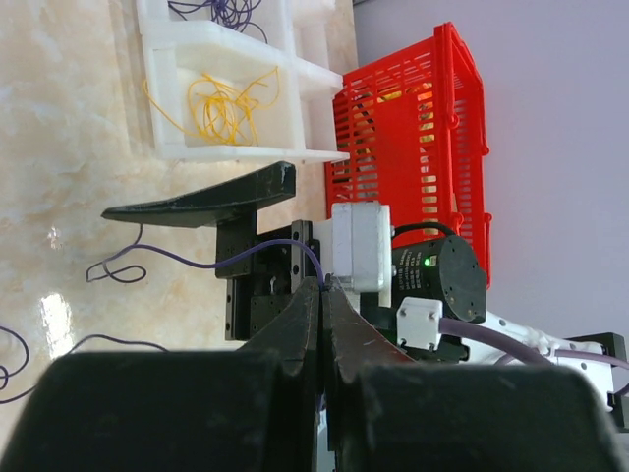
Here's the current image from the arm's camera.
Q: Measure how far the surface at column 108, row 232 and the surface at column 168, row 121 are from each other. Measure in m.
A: about 0.122 metres
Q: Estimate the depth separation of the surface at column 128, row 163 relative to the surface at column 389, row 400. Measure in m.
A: about 0.349 metres
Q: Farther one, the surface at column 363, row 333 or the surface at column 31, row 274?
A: the surface at column 31, row 274
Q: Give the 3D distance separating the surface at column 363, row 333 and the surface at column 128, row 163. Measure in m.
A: about 0.367 metres
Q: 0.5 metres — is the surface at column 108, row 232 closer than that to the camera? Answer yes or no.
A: yes
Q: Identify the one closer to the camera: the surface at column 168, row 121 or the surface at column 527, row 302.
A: the surface at column 168, row 121
